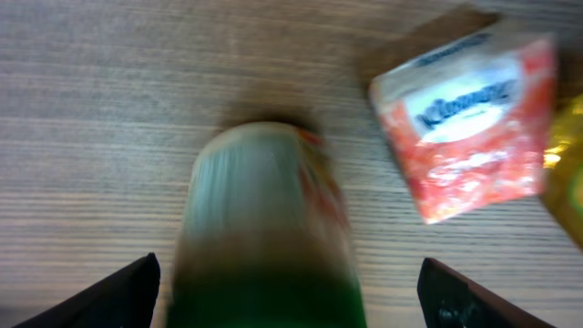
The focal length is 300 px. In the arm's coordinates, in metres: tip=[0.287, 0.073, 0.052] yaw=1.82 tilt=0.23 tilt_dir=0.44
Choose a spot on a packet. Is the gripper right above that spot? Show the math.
Packet: pixel (462, 101)
Where the gripper would land: (283, 154)
Gap right in the picture ≈ 0.059 m
Gap up in the picture ≈ 0.043 m
Picture right, in the arm's axes = (cos(yaw), sin(yaw)) = (cos(1.82), sin(1.82)) = (-0.247, 0.969)
Picture up, in the arm's axes = (-sin(yaw), cos(yaw)) = (-0.969, -0.247)
Move = gap right × picture right + gap up × picture up = 0.059 × (-0.247, 0.969) + 0.043 × (-0.969, -0.247) = (-0.056, 0.047) m
New position = tip + move = (0.287, 0.073) + (-0.056, 0.047) = (0.231, 0.120) m
Distance to move = √((-0.056)² + 0.047²) = 0.073 m
Lined up (within 0.02 m)? 0.073 ≥ 0.02, so no
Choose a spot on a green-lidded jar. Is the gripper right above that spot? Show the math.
Green-lidded jar: pixel (264, 172)
Where the gripper would land: (283, 154)
Gap right in the picture ≈ -0.007 m
Gap up in the picture ≈ 0.021 m (as if seen from straight overhead; perspective puts the point's pixel below the landing spot)
Picture right, in the arm's axes = (cos(yaw), sin(yaw)) = (cos(1.82), sin(1.82)) = (-0.247, 0.969)
Picture up, in the arm's axes = (-sin(yaw), cos(yaw)) = (-0.969, -0.247)
Move = gap right × picture right + gap up × picture up = -0.007 × (-0.247, 0.969) + 0.021 × (-0.969, -0.247) = (-0.019, -0.012) m
New position = tip + move = (0.287, 0.073) + (-0.019, -0.012) = (0.268, 0.061) m
Distance to move = √((-0.019)² + (-0.012)²) = 0.022 m
Lined up (within 0.02 m)? 0.022 ≥ 0.02, so no
